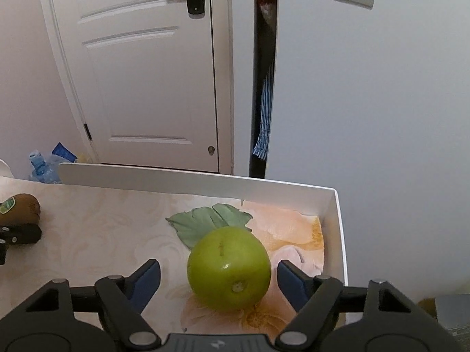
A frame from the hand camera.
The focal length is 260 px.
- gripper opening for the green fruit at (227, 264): 2 in
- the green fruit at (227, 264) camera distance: 5 in
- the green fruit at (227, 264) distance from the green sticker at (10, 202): 9 in
